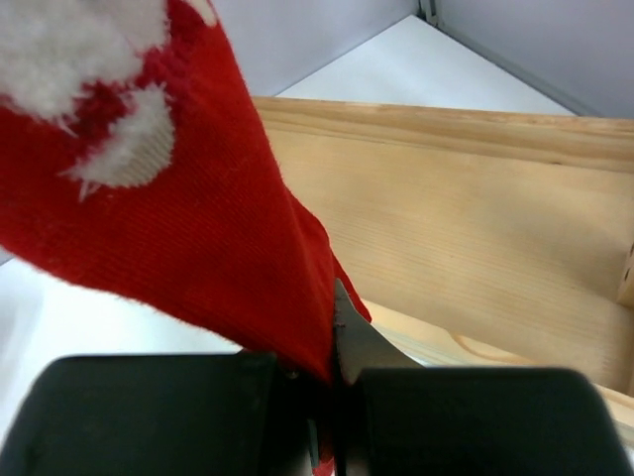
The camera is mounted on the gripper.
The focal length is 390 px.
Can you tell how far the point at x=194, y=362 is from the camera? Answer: 1.4 inches, roughly.
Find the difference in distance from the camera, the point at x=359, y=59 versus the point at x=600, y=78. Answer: Just about 7.4 inches.
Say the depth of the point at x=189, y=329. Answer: Approximately 16.6 inches.
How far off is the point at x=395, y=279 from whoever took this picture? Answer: Maybe 14.3 inches.
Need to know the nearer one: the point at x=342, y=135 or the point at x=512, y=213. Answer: The point at x=512, y=213 is nearer the lens.
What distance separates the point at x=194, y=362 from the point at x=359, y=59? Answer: Close to 24.8 inches.
